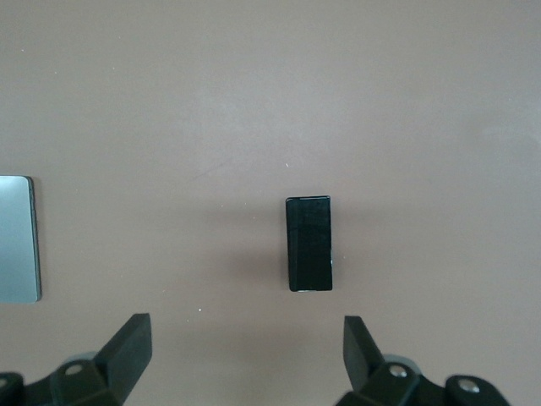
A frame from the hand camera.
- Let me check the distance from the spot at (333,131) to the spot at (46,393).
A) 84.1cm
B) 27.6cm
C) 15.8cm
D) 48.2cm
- D) 48.2cm
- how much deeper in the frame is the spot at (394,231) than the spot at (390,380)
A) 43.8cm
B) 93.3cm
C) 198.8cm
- A) 43.8cm
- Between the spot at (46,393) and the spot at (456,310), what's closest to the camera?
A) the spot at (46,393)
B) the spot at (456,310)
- A) the spot at (46,393)
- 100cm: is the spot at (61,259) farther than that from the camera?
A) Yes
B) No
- B) No
